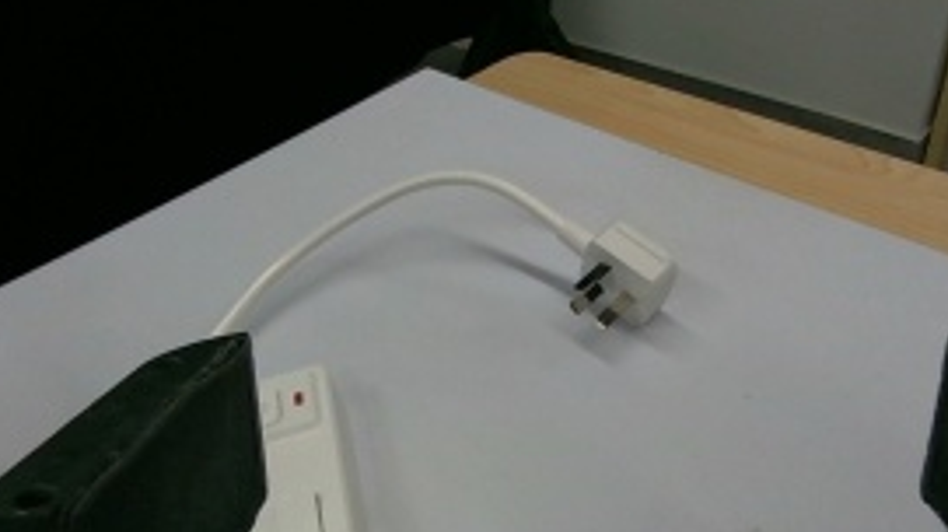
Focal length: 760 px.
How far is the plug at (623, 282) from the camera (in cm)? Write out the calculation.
Physical size ≈ 3.6 cm
Opposite edges: (584, 258), (658, 304)
Apparent size = sqrt((658 - 584)^2 + (304 - 258)^2) = 87 px
Distance from the camera = focal length * physical size / apparent size = 760 * 3.6 / 87 = 31.4 cm
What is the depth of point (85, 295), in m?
0.384
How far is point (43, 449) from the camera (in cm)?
6.8
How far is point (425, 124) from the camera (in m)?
0.478
